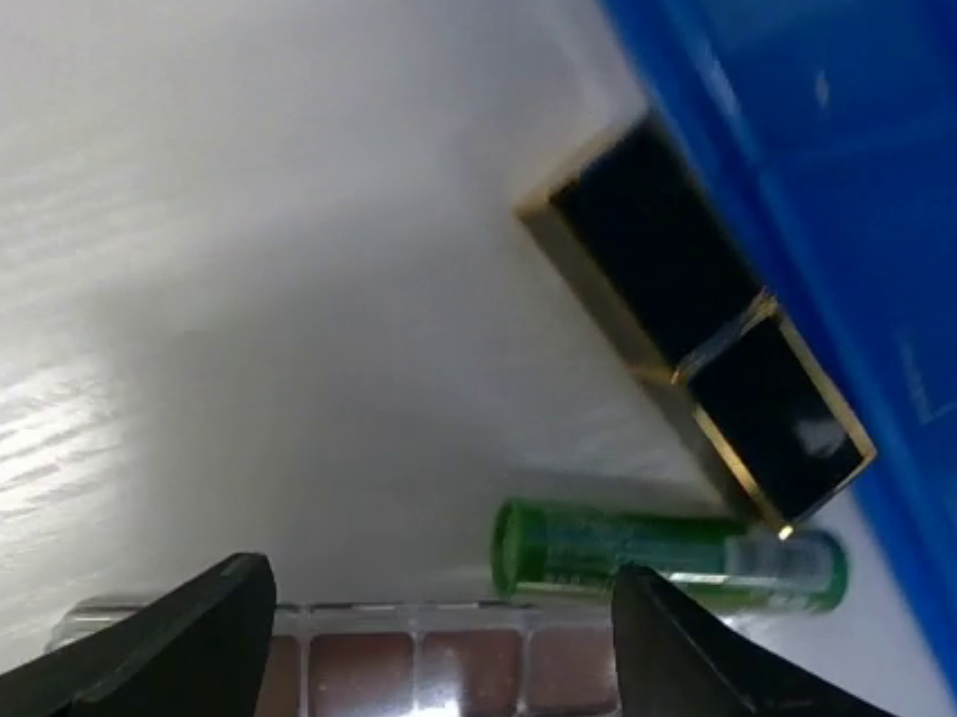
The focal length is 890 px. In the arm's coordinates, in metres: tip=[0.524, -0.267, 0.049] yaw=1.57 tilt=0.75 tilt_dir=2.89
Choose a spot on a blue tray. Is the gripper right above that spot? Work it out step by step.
Blue tray: pixel (908, 115)
Where the gripper would land: (415, 550)
Error right in the image: about 0.056 m
Error up in the image: about 0.070 m
Image right, in the arm's axes = (cos(yaw), sin(yaw)) = (cos(1.57), sin(1.57)) = (0.001, 1.000)
Image up, in the arm's axes = (-sin(yaw), cos(yaw)) = (-1.000, 0.001)
Move = error right * image right + error up * image up = 0.056 * (0.001, 1.000) + 0.070 * (-1.000, 0.001) = (-0.070, 0.056) m
Goal = tip + move = (0.524, -0.267) + (-0.070, 0.056) = (0.454, -0.211) m
Length of the move = sqrt((-0.070)^2 + 0.056^2) = 0.090 m
Lined up (within 0.02 m)? 0.090 >= 0.02, so no
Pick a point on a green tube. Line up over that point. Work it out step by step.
Green tube: pixel (733, 565)
Where the gripper would land: (415, 550)
Error right in the image: about 0.058 m
Error up in the image: about -0.001 m
Image right, in the arm's axes = (cos(yaw), sin(yaw)) = (cos(1.57), sin(1.57)) = (0.001, 1.000)
Image up, in the arm's axes = (-sin(yaw), cos(yaw)) = (-1.000, 0.001)
Move = error right * image right + error up * image up = 0.058 * (0.001, 1.000) + (-0.001) * (-1.000, 0.001) = (0.001, 0.058) m
Goal = tip + move = (0.524, -0.267) + (0.001, 0.058) = (0.525, -0.209) m
Length of the move = sqrt(0.001^2 + 0.058^2) = 0.058 m
Lined up to begin with (within 0.02 m)? 0.058 >= 0.02, so no
